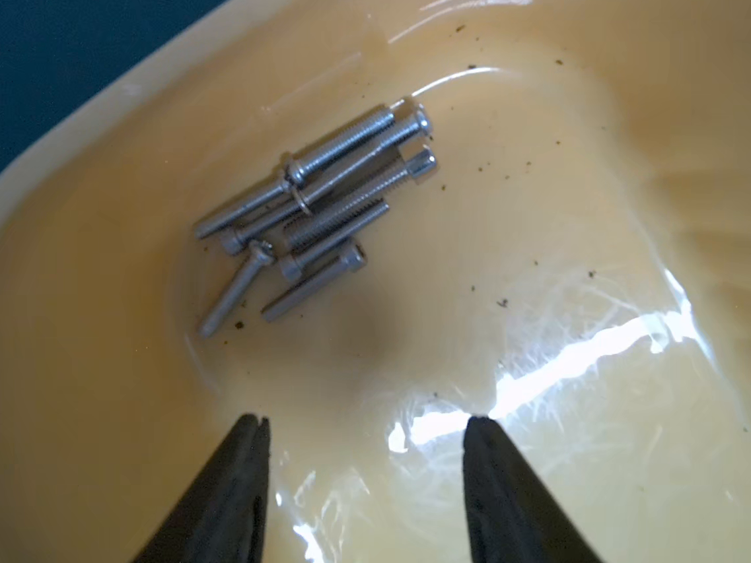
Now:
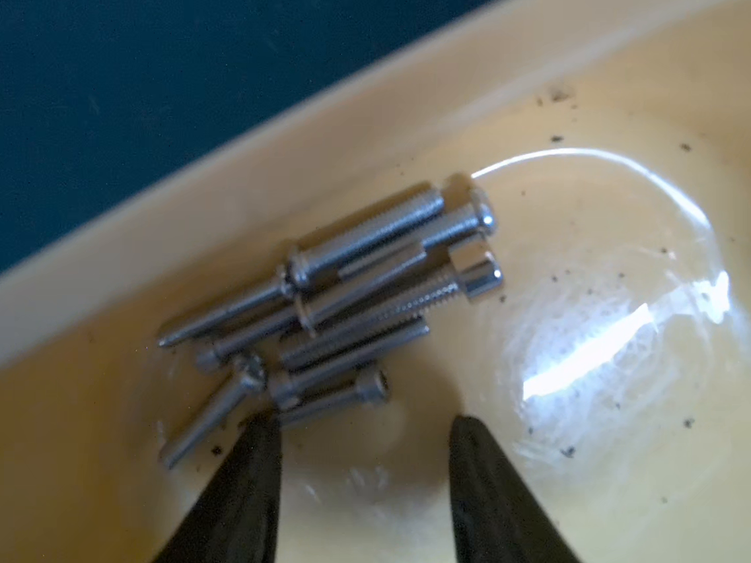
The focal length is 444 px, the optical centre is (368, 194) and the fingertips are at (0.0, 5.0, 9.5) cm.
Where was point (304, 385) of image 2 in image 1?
[304, 262]
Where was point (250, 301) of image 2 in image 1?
[261, 199]
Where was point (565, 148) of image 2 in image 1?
[476, 69]
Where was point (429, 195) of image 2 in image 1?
[384, 111]
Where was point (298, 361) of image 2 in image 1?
[299, 243]
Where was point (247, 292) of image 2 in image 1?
[258, 192]
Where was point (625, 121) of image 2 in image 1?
[513, 46]
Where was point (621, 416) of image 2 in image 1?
[540, 271]
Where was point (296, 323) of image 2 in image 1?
[295, 211]
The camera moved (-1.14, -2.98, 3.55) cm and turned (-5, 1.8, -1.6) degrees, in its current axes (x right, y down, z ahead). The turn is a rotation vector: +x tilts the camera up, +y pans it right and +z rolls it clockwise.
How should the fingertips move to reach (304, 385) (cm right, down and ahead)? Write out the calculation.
In image 1: (304, 262)
Lens distortion: small
Corrected for the turn = (304, 262) rotated by (5, -1.8, 1.6) degrees = (289, 221)
Parallax in y = 221 - 385 = -164 px
Pixels from centre = 221 - 194 = 27 px
Depth = (focal length · move down - pixels from centre · move ahead) / parallax = (444 · (-2.98) - 27 · 3.55) / (-164) = (-1323.12 - 95.85) / (-164) = -1418.97 / (-164) = 8.7 cm
Right of the camera ≈ -1.2 cm
Down from the camera ≈ 3.5 cm
Offset = (right, down, depth) - fingertips = (-1.2, 3.5, 8.7) - (0.0, 5.0, 9.5) = (-1.2, -1.5, -0.8) cm
Between the fingers? maybe
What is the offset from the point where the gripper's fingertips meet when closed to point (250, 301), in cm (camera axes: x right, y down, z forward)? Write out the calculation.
In image 1: (261, 199)
Lens distortion: small
Corrected for the turn = (261, 199) rotated by (5, -1.8, 1.6) degrees = (246, 157)
Parallax in y = 157 - 301 = -144 px
Pixels from centre = 157 - 194 = -37 px
Depth = (focal length · move down - pixels from centre · move ahead) / parallax = (444 · (-2.98) - (-37) · 3.55) / (-144) = (-1323.12 - (-131.35)) / (-144) = -1191.77 / (-144) = 8.3 cm
Right of the camera = (x - centre x) · depth / focal length = (250 - 368) · 8.3 / 444 = -2.2 cm
Down from the camera = (y - centre y) · depth / focal length = (301 - 194) · 8.3 / 444 = 2.0 cm
Offset = (right, down, depth) - fingertips = (-2.2, 2.0, 8.3) - (0.0, 5.0, 9.5) = (-2.2, -3.0, -1.2) cm
Between the fingers? no
